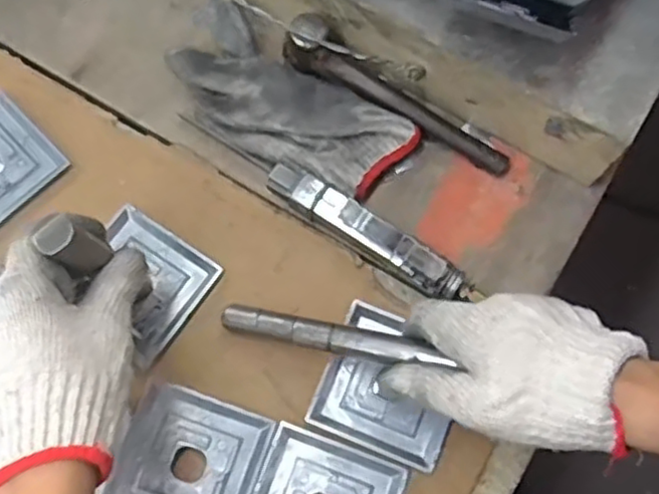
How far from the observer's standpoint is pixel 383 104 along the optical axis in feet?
1.668

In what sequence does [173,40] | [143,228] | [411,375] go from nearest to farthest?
[411,375]
[143,228]
[173,40]

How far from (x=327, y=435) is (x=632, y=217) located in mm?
970

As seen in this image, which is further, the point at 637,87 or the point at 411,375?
the point at 637,87

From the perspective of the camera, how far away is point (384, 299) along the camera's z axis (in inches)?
18.91

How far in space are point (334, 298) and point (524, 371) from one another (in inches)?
6.27

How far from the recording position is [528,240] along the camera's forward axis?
50.0 cm

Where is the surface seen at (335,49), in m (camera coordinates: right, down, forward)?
(0.004, -0.141, 0.492)

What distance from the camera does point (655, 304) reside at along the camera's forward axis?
4.213ft

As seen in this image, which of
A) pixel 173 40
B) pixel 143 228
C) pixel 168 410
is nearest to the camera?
pixel 168 410

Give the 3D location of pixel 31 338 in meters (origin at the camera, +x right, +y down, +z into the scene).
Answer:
(-0.152, 0.047, 0.346)

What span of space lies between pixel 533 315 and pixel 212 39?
13.27 inches

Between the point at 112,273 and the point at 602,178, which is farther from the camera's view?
the point at 602,178

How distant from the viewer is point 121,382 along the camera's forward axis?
14.47 inches

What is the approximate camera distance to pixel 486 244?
499 millimetres

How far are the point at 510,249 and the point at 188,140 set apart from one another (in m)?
0.255

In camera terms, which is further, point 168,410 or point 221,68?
point 221,68

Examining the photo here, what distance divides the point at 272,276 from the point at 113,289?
12.4cm

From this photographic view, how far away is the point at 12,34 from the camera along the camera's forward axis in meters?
0.554

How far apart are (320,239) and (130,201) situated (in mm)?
145

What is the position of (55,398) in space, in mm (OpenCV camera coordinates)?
(-137, 76, 339)

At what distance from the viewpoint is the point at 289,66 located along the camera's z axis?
532mm

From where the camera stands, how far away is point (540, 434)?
357mm
